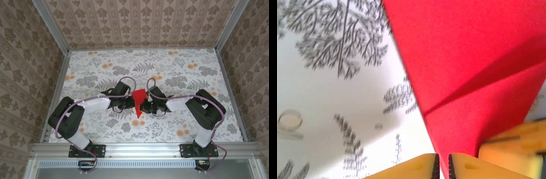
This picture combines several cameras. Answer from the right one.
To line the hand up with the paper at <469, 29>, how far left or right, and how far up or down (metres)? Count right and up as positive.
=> (0.012, 0.039)
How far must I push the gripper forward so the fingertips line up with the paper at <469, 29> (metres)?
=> 0.047
